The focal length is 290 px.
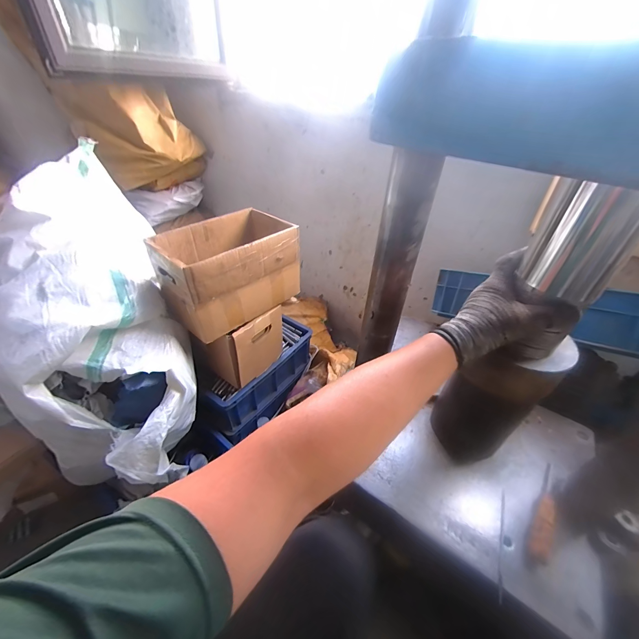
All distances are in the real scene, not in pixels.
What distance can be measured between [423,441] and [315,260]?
927mm

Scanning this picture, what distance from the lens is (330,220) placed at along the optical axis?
3.809 ft

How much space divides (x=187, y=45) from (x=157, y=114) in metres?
0.25

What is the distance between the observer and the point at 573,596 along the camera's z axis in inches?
16.21

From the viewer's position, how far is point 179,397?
598 mm

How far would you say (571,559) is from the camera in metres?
0.43

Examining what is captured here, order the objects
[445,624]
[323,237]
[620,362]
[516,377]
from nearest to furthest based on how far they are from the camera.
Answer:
[516,377] < [445,624] < [620,362] < [323,237]

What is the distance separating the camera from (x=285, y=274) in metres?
0.77

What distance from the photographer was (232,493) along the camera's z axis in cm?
22.2

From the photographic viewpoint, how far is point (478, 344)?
1.188 feet

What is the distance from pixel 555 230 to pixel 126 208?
3.590 ft

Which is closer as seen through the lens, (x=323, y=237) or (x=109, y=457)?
(x=109, y=457)

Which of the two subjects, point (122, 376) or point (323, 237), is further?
point (323, 237)

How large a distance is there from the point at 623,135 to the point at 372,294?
1.054 feet

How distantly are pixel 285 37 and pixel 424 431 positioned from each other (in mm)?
1329

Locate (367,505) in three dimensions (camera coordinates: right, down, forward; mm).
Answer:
(121, 471, 739)

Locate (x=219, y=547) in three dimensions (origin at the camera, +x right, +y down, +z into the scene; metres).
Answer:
(-0.068, 0.156, 0.199)

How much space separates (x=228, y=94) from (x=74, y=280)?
100.6 centimetres

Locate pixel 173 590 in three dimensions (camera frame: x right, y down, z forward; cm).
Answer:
(-8.8, 16.4, 17.7)

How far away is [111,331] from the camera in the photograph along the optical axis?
59.7cm

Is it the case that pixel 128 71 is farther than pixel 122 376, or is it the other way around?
pixel 128 71

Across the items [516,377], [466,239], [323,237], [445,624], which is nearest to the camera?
[516,377]

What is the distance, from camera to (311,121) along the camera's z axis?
103.5 centimetres
